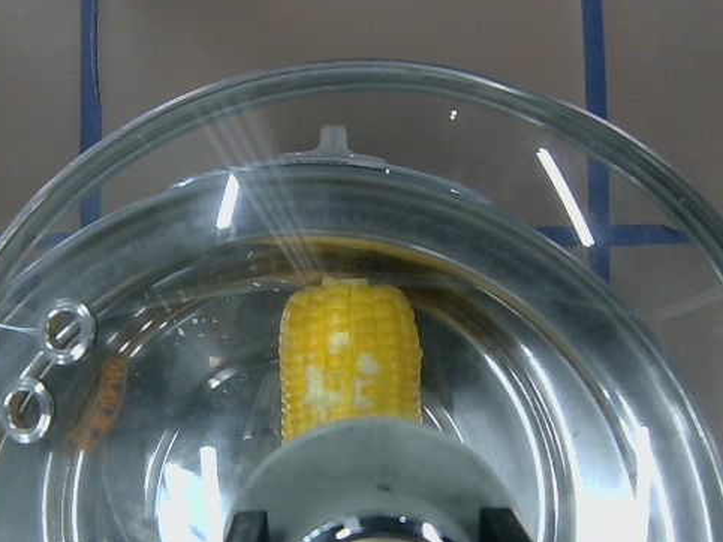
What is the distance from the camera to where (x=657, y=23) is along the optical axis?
0.343 meters

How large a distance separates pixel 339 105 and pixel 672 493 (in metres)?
0.211

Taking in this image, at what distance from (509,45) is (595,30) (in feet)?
0.138

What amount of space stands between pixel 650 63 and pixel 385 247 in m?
0.200

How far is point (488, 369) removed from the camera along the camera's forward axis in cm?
26.8

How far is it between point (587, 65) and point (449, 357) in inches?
6.45

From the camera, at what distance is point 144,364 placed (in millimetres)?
244

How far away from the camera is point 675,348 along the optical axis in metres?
0.333

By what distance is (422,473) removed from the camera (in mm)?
152

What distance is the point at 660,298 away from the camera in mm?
335

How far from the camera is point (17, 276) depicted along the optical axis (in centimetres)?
19.8

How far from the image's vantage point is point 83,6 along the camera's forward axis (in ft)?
1.066

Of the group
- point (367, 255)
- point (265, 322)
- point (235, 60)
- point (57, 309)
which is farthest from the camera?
point (235, 60)

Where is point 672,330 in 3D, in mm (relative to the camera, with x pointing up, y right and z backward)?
(-28, 147, -333)

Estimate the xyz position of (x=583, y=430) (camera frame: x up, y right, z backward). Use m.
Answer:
(-0.055, 0.076, -0.241)

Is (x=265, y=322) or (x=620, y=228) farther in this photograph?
(x=620, y=228)

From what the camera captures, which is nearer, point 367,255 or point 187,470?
point 367,255

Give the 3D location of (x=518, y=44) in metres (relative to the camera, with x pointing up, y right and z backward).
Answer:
(0.108, 0.075, -0.338)

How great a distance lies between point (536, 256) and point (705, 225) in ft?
0.161

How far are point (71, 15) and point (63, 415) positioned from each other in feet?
0.667

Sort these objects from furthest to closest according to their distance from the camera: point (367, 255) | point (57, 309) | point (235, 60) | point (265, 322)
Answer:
point (235, 60), point (265, 322), point (367, 255), point (57, 309)

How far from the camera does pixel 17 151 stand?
1.047 feet

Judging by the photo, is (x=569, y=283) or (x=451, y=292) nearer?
(x=569, y=283)
